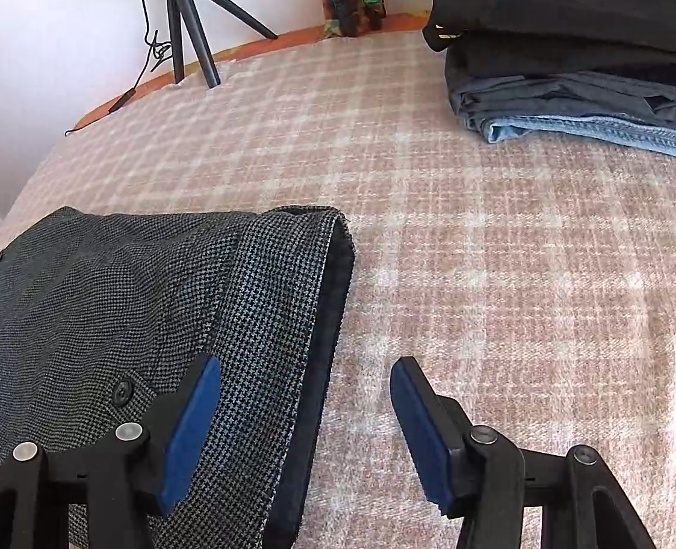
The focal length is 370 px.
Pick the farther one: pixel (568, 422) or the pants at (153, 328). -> the pants at (153, 328)
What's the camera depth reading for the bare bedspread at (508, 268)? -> approx. 18.4 centimeters
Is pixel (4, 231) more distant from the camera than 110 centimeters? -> no
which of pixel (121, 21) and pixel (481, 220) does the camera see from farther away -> pixel (121, 21)
